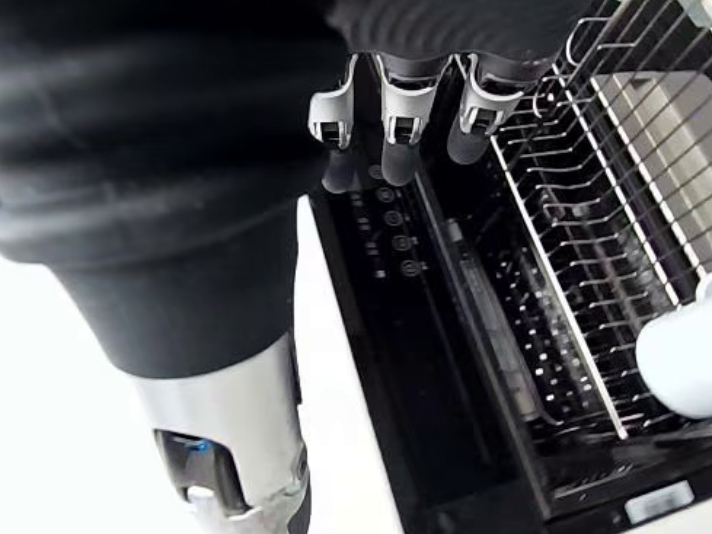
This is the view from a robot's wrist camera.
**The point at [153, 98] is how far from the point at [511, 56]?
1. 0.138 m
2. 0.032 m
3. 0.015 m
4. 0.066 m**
4

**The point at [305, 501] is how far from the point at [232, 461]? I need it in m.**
0.023 m

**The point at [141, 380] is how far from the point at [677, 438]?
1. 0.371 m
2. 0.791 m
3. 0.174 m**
1

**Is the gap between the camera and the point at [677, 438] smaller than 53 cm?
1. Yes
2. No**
1

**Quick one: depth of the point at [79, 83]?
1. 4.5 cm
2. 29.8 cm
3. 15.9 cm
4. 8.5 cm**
1

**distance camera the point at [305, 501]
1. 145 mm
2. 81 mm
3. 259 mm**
2

